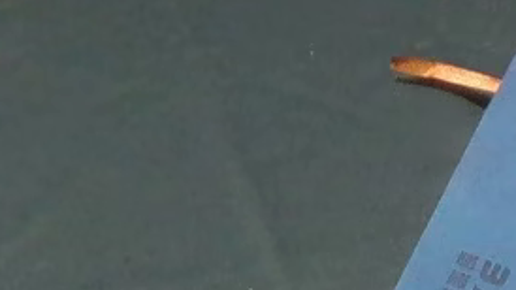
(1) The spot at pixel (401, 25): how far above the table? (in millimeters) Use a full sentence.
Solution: Measured up from the table, the spot at pixel (401, 25) is at 0 millimetres.
